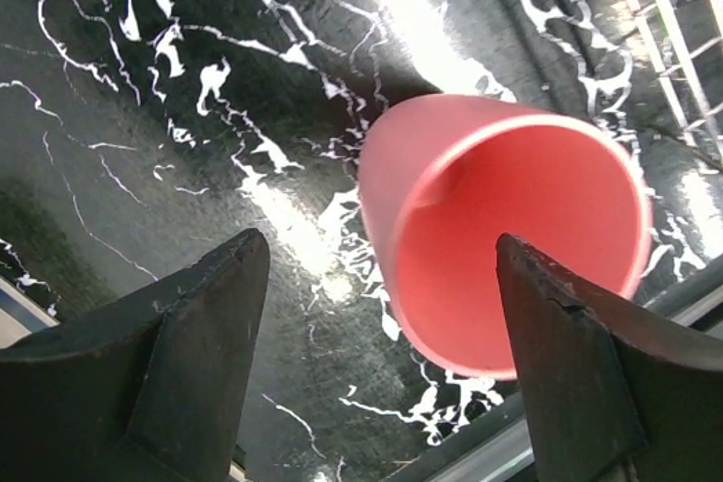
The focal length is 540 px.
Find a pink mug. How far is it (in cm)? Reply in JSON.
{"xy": [526, 174], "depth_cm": 20.2}
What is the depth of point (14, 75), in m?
0.20
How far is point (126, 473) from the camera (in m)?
0.07
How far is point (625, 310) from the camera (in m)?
0.09
